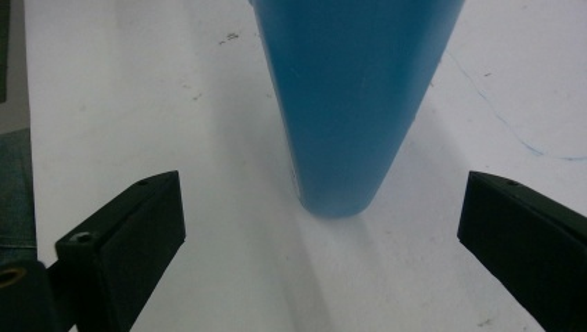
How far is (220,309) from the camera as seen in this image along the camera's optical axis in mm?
163

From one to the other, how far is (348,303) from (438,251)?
57 millimetres

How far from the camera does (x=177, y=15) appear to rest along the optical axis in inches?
9.77

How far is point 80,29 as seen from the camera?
0.252 m

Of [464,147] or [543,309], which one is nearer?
[543,309]

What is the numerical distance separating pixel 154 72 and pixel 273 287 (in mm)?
178

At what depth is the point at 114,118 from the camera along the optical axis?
0.708ft

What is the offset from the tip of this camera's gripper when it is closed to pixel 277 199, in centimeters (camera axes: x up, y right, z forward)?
(-1.4, -1.8, 7.1)

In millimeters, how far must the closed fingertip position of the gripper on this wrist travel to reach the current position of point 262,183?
81

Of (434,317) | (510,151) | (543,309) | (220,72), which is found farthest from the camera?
(220,72)

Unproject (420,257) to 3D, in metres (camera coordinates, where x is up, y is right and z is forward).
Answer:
(-0.051, 0.070, 0.165)

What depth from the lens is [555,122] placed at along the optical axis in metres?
0.187

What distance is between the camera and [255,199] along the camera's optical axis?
7.27 inches

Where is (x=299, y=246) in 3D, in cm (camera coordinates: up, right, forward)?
(-4.7, 0.4, 17.2)

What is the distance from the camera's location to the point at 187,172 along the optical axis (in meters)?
0.195

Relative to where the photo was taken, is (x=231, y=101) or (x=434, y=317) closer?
(x=434, y=317)

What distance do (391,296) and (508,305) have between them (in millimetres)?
59

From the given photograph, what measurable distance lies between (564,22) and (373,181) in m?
0.210

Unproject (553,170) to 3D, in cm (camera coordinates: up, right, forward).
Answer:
(-0.3, 15.4, 17.6)

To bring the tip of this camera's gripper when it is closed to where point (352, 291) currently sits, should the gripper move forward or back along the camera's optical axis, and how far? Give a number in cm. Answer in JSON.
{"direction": "forward", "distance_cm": 4.9}

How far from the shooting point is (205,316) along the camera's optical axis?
163 millimetres

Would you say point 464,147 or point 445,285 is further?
point 464,147

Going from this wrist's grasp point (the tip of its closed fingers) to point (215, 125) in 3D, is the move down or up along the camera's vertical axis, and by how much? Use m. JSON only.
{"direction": "up", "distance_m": 0.034}

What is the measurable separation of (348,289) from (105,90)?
22.0 centimetres

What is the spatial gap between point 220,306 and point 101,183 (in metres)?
0.114

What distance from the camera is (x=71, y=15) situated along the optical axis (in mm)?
259

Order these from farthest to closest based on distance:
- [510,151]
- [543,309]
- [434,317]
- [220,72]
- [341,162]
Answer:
1. [220,72]
2. [510,151]
3. [434,317]
4. [341,162]
5. [543,309]
